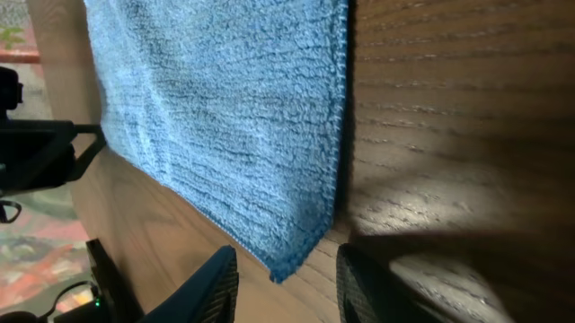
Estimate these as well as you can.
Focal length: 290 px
**how far ahead along the gripper direction is the bright sky-blue microfibre cloth at x=220, y=70**
approximately 5.5 cm

**Tell me whether the bright sky-blue microfibre cloth at x=220, y=70 is left or right of the end effector.**
left

**up or down in the picture so the gripper points at the bright sky-blue microfibre cloth at x=220, y=70**
up

